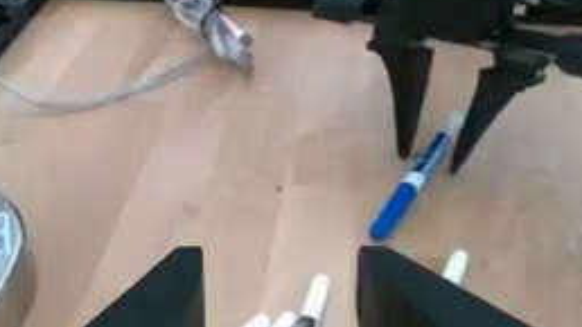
**Which is farther away in this picture, the marker seen at column 409, row 183 or the spot at column 109, row 71?**
spot at column 109, row 71

**Which is farther away in this picture, the spot at column 565, row 98 or the spot at column 445, row 210?**
spot at column 565, row 98

**Which is farther away in this picture, the spot at column 206, row 170 or the spot at column 95, row 10?**
spot at column 95, row 10

**How far does the camera sit from the spot at column 407, row 183 in cm? Number only.**
45

**For this image, determine the depth of the spot at column 499, row 168. (Unit: cm) Number only.**
48

